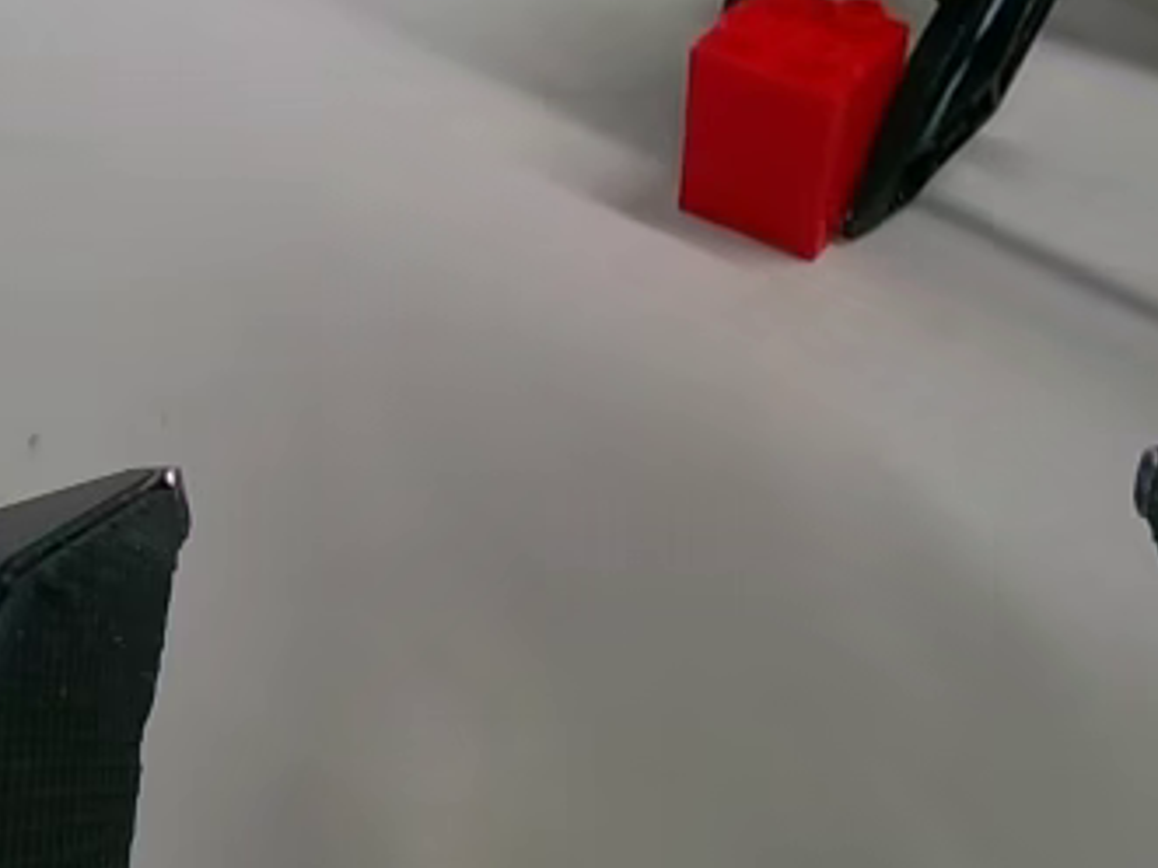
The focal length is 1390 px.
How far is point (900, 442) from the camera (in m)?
0.234
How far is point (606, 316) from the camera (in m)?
0.253
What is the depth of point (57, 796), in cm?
7.6
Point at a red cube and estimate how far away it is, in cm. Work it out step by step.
Location: (792, 82)
Edges: (690, 70), (869, 141)
Apparent size = sqrt((869 - 690)^2 + (141 - 70)^2) = 193 px
Physical size ≈ 3.6 cm
Distance from the camera = focal length * physical size / apparent size = 1390 * 3.6 / 193 = 25.9 cm
